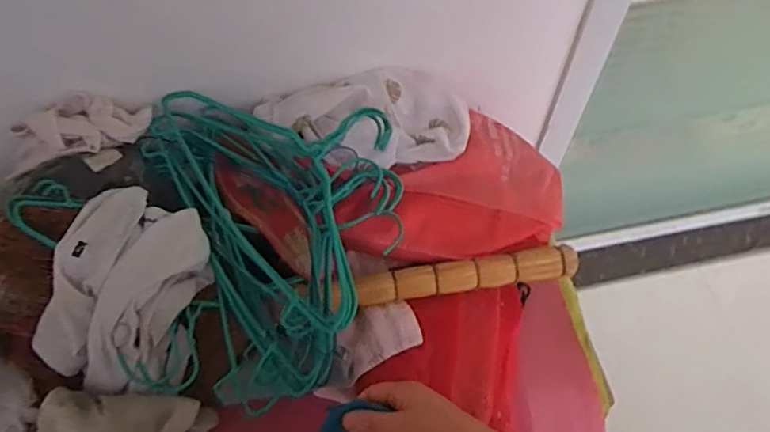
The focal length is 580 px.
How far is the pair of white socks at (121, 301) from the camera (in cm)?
67.7
